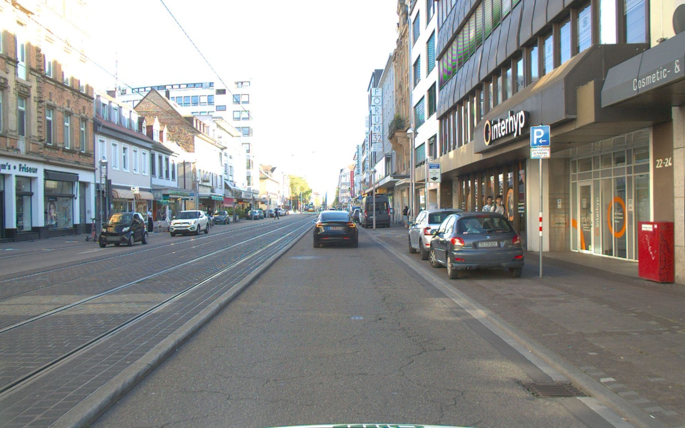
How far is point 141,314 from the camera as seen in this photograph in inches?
328

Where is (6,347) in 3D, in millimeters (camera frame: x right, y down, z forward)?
(-3735, 1432, 6305)

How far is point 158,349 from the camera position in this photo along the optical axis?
19.9 ft

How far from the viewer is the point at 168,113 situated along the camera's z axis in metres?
70.5

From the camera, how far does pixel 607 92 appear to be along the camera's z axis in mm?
10455

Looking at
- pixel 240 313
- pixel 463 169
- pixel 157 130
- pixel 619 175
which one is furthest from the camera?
pixel 157 130

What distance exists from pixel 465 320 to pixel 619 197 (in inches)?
400

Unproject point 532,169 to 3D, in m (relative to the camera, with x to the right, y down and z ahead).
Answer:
(6.20, -1.31, 19.35)

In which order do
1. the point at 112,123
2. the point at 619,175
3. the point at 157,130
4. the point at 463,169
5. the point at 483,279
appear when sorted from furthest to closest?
the point at 157,130 > the point at 112,123 > the point at 463,169 > the point at 619,175 > the point at 483,279

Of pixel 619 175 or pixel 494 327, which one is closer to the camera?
pixel 494 327

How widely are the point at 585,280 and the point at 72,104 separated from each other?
113 feet

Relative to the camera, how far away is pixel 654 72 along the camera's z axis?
8.93m

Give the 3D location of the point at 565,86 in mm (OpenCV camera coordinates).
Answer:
(4441, -2426, 11776)

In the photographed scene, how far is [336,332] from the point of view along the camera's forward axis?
7372 mm

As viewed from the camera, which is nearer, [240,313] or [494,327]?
[494,327]

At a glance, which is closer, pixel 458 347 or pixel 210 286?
pixel 458 347

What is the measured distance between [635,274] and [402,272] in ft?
17.3

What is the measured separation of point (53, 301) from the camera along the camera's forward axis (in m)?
9.53

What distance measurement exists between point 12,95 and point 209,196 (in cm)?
4152

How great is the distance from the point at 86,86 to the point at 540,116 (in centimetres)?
3504

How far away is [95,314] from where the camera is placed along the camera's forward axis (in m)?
8.29

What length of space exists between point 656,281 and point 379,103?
203ft

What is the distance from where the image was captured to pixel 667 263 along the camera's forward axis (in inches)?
434
